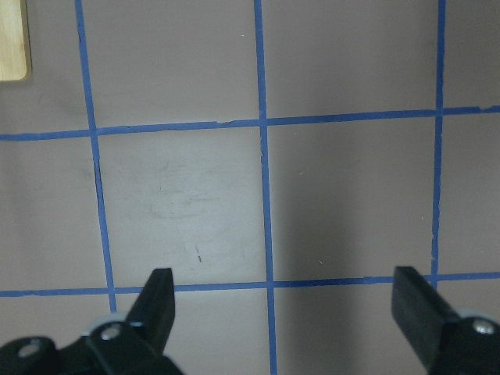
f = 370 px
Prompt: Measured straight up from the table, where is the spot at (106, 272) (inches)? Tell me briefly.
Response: Its height is 0.0 inches.

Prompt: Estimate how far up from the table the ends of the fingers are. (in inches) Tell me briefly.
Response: The tips are 13.9 inches up.

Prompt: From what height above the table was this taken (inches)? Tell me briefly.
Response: The camera is at 19.9 inches.

